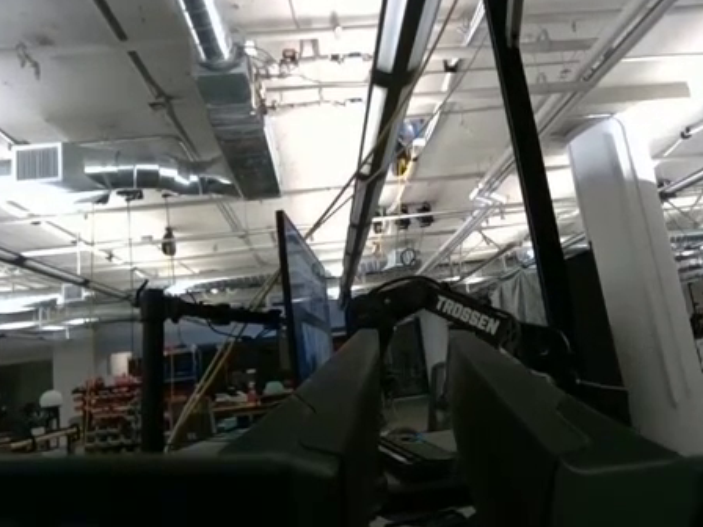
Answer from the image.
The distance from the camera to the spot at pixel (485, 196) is 176.3 in.
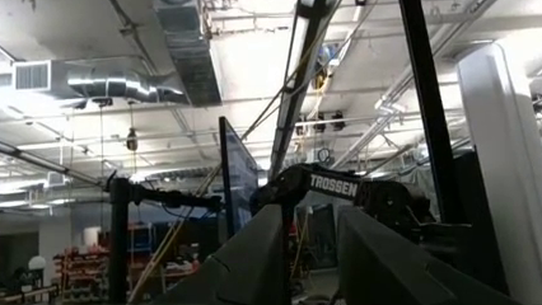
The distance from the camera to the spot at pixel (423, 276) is 2.6 in.
